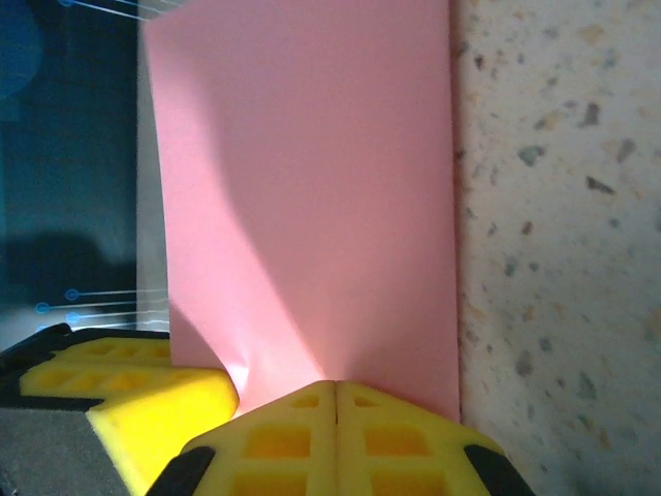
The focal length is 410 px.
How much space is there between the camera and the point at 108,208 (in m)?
0.639

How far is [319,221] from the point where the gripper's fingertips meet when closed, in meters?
0.043

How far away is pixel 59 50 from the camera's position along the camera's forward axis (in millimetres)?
582

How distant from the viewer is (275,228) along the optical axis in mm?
109

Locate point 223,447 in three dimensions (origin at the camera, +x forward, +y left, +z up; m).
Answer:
(0.064, 0.017, -0.031)

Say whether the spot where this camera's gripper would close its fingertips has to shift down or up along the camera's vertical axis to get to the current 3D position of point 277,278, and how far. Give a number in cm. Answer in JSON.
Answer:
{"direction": "up", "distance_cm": 2.7}

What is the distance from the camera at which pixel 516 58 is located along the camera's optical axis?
67 millimetres

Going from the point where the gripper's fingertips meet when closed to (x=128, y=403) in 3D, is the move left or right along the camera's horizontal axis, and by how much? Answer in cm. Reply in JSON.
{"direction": "left", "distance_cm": 5.6}

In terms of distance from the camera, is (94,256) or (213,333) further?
(94,256)

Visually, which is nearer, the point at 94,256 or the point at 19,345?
the point at 19,345

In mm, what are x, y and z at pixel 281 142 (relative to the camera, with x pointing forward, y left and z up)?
(104, 13, 28)

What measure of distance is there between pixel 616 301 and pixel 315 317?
0.066 metres

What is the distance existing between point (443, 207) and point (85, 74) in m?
0.703

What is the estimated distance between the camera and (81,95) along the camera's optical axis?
603 millimetres

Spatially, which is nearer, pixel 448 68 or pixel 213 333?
pixel 448 68

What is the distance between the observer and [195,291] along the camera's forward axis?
13.2 cm

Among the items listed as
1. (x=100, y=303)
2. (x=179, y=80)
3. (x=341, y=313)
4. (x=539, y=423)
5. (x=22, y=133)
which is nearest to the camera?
(x=539, y=423)

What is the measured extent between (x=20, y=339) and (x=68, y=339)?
58.5cm

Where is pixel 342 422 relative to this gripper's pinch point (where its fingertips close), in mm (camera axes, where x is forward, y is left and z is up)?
(-22, 0, 5)

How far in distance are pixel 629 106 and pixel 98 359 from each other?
157 mm

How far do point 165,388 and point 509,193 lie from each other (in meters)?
0.104

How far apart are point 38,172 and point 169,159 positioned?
0.600 m

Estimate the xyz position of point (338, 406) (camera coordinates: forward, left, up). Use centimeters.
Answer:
(7.7, -0.1, -3.0)

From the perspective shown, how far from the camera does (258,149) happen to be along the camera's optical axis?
10.9cm

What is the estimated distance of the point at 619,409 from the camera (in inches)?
2.13

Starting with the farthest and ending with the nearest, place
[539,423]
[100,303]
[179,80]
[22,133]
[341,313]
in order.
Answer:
[100,303], [22,133], [179,80], [341,313], [539,423]

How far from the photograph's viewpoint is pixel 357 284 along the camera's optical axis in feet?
0.306
